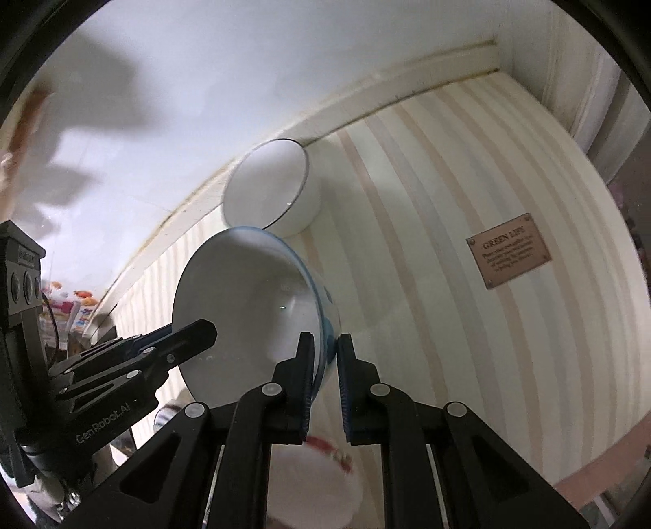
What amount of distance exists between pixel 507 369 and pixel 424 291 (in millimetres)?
107

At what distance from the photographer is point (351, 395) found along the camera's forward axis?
0.228 ft

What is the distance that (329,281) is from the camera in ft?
0.833

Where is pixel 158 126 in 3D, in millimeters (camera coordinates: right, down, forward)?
(-200, -177, 210)

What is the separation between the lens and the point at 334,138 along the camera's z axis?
0.944ft

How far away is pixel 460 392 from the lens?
7.15 inches

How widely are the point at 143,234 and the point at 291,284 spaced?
38.8 centimetres

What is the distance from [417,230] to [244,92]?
242 millimetres

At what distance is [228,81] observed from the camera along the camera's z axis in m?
0.197

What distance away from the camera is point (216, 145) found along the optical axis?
0.276 metres

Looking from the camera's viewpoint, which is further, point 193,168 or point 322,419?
point 193,168

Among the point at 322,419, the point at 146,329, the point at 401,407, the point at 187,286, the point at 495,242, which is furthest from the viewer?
the point at 146,329

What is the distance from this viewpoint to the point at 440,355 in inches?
7.73

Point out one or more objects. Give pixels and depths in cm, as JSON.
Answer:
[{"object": "black-rimmed white bowl", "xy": [269, 191], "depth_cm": 30.7}, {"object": "brown plaque", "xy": [508, 249], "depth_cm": 18.4}, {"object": "desk", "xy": [427, 204], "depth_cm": 22.4}]

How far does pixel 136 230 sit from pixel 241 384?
38.7cm

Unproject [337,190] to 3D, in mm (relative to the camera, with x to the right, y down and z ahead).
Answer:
(11, -95, 271)

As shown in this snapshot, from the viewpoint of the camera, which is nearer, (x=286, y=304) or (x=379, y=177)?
(x=286, y=304)

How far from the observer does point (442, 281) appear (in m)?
0.207
